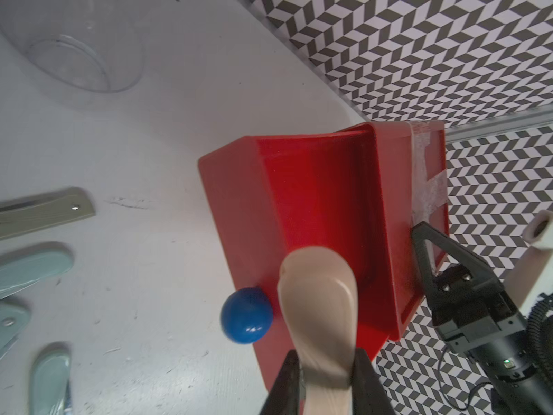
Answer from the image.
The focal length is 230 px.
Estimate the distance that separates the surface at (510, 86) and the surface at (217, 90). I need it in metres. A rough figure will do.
about 0.57 metres
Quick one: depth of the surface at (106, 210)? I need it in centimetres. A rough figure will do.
about 26 centimetres
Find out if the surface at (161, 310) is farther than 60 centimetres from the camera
no
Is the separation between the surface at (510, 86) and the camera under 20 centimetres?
no
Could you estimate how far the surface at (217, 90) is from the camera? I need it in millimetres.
about 335 millimetres
